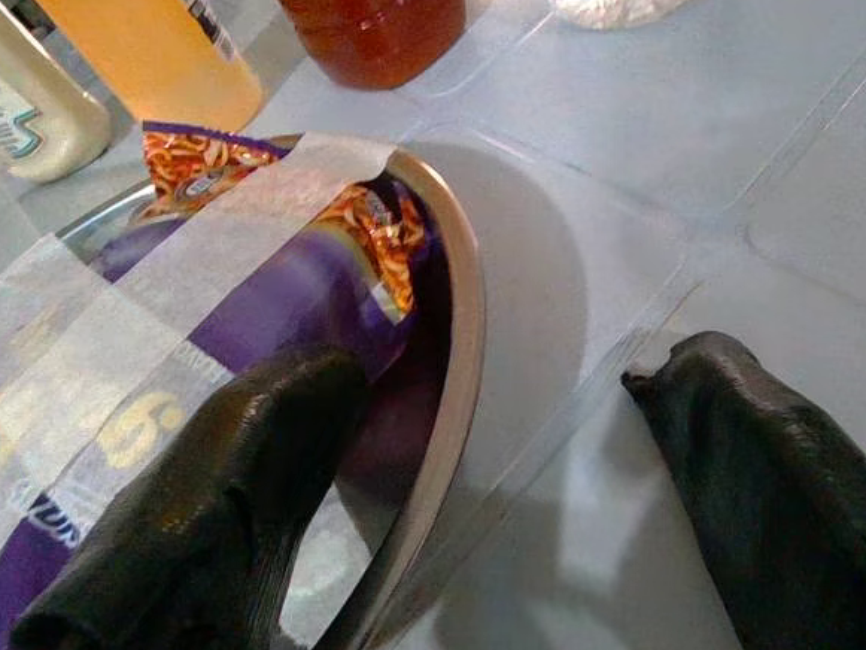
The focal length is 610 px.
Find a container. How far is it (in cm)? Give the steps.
Position in the image: (374, 38)
Edges: (300, 38), (458, 38)
Apparent size = 458 - 300 = 158 px
True size ≈ 5.2 cm
Distance = focal length × true size / apparent size = 610 × 5.2 / 158 = 20.1 cm
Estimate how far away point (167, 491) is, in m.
0.06
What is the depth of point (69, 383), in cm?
10.5
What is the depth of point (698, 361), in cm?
8.4
